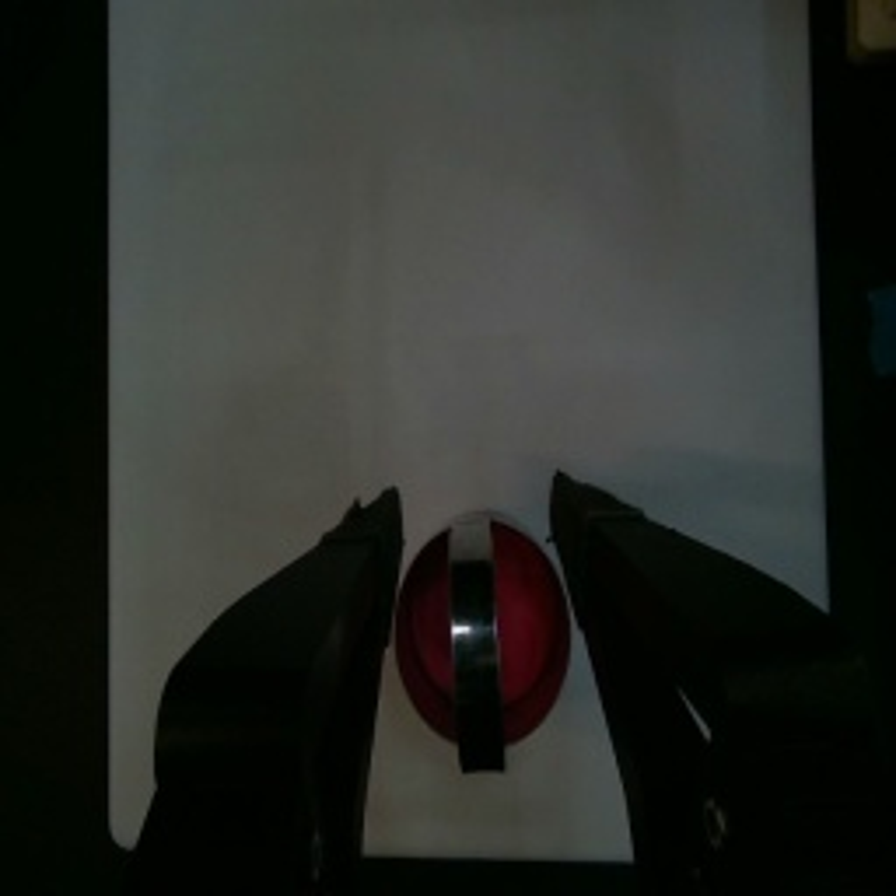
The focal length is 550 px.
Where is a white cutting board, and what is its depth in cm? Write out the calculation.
Location: (456, 257)
Endpoints: (113, 421), (817, 421)
Size in the image = 817 − 113 = 704 px
True size ≈ 28.2 cm
Distance = focal length × true size / size in the image = 550 × 28.2 / 704 = 22.0 cm
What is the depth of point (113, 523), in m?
0.23
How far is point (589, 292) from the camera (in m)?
0.22
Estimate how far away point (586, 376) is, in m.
0.21
